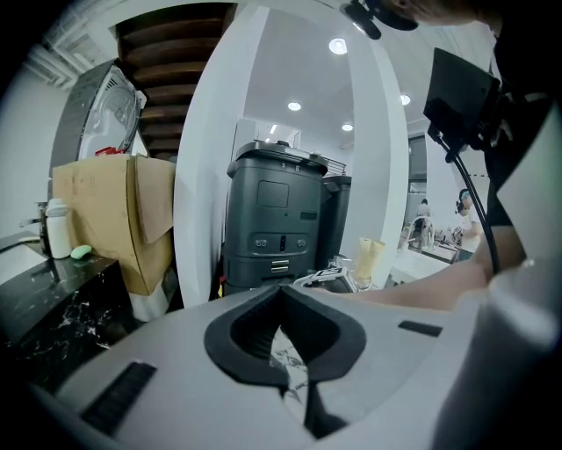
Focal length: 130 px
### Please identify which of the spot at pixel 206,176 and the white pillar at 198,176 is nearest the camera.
The white pillar at 198,176.

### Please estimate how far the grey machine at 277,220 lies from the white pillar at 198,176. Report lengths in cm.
40.3cm.

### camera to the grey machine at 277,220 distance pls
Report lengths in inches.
25.8in.

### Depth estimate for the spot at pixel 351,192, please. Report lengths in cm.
67.3cm.

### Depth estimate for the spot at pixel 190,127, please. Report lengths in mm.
390mm.

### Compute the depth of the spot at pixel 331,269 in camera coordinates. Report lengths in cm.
26.9cm.

